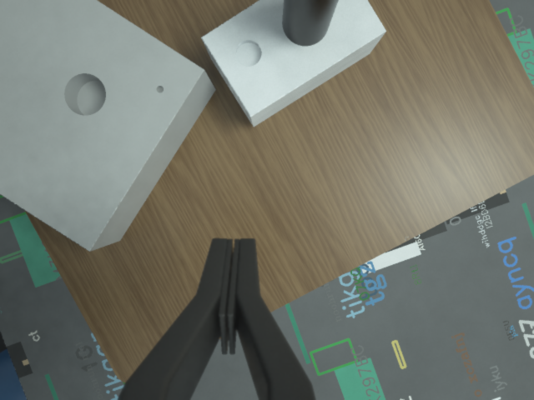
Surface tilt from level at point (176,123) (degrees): 90 degrees
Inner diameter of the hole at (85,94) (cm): 2.7 cm
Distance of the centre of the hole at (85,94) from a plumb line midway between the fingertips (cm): 13.4 cm
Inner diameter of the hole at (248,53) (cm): 1.7 cm
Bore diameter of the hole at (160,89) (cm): 0.5 cm
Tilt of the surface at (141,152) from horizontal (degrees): 0 degrees
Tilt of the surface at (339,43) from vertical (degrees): 90 degrees
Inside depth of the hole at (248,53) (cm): 0.5 cm
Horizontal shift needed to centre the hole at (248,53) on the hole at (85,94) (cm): 10.7 cm
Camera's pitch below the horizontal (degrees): 88 degrees
